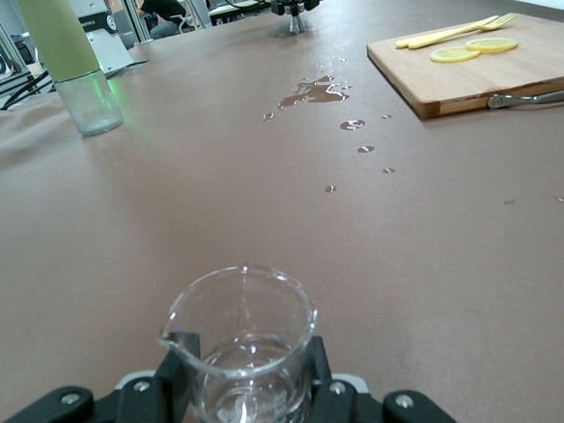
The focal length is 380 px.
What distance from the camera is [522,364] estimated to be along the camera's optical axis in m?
0.152

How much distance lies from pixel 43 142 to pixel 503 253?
64.8 centimetres

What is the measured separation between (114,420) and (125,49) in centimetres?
114.8

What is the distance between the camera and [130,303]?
22.9 cm

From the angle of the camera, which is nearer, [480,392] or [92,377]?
[480,392]

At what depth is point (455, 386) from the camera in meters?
0.149

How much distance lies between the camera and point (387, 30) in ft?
2.592

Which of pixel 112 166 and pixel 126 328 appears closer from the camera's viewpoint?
pixel 126 328

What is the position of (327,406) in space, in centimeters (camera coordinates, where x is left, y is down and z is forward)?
(-1.3, 5.5, 10.5)

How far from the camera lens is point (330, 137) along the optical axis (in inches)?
15.04

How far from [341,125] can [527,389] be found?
1.012ft

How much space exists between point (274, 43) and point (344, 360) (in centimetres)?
89.3

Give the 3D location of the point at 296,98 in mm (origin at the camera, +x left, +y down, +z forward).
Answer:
(-19, -156, 517)

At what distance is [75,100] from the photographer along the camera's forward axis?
545 mm

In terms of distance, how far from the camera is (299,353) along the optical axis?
13.0 centimetres

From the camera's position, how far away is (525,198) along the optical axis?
0.240 m

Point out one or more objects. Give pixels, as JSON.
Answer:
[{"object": "beaker", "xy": [245, 349]}]

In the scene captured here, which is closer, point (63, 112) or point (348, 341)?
point (348, 341)
